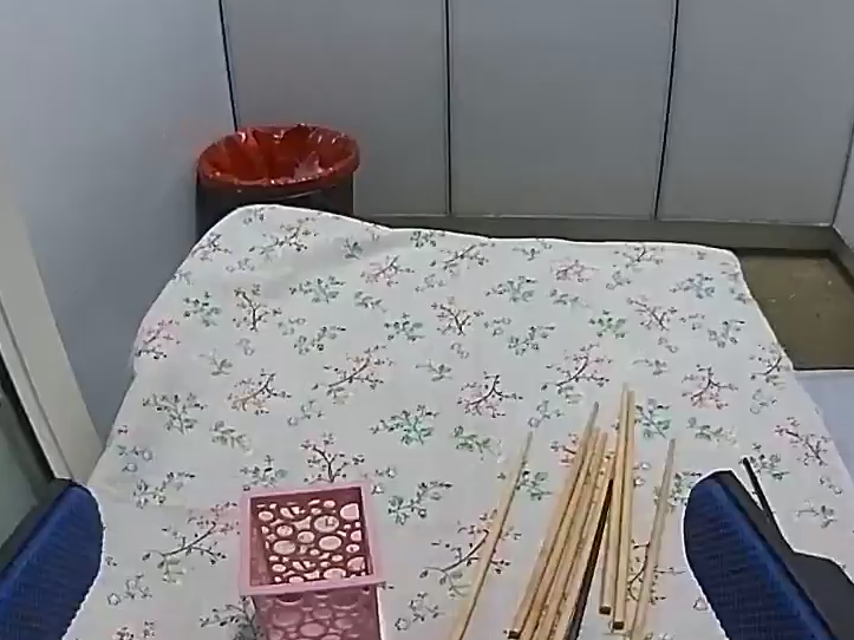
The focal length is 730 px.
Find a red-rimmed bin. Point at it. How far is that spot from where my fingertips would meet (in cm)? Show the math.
Where the fingertips would meet: pixel (392, 474), depth ≈ 13.1 cm
Red-rimmed bin: pixel (260, 151), depth ≈ 121.9 cm
Ahead = object depth − fingertip depth = 121.9 − 13.1 = 108.8 cm
Right of the fingertips ≈ -22.8 cm
Down from the fingertips ≈ -26.3 cm
Total distance = √(ahead² + right² + down²) = √(108.8² + (-22.8)² + (-26.3)²) = 114.2 cm
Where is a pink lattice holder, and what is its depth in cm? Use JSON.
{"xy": [338, 615], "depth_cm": 37.7}
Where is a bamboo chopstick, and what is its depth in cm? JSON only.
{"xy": [489, 546], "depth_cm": 48.4}
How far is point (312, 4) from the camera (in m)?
1.183
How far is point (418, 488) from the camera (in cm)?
53.7
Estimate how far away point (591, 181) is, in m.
1.316
